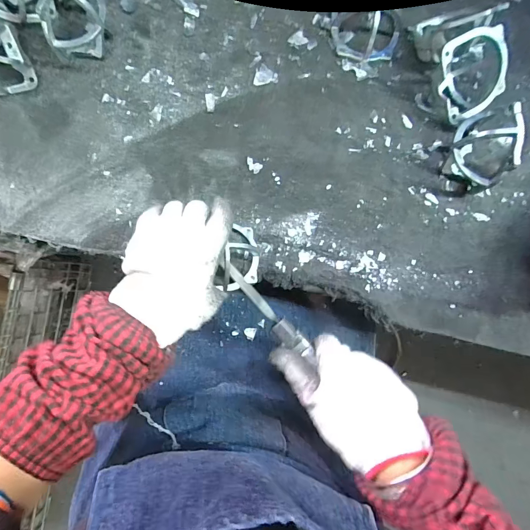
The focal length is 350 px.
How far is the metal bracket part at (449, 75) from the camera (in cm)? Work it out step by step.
Opposite edges: (472, 28), (472, 116)
Actual span ≈ 9.9 cm
Span in pixels = 116 − 28 = 88 px
Depth = focal length × actual span / span in pixels = 350 × 9.9 / 88 = 39.4 cm
